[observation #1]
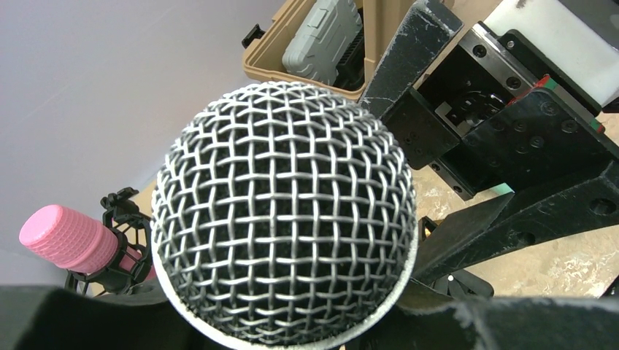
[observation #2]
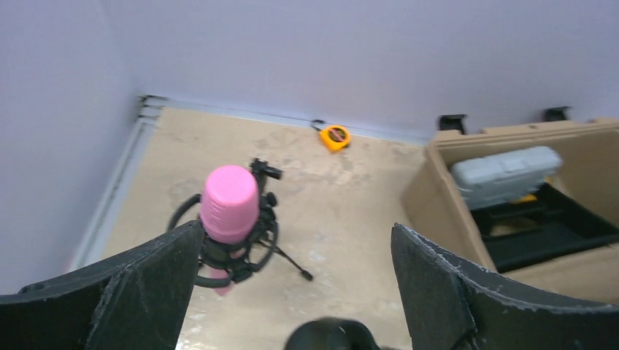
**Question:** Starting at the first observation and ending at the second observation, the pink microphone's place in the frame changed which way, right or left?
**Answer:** right

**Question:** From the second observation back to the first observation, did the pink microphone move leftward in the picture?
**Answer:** yes

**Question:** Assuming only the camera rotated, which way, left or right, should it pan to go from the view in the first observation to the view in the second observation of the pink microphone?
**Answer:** left

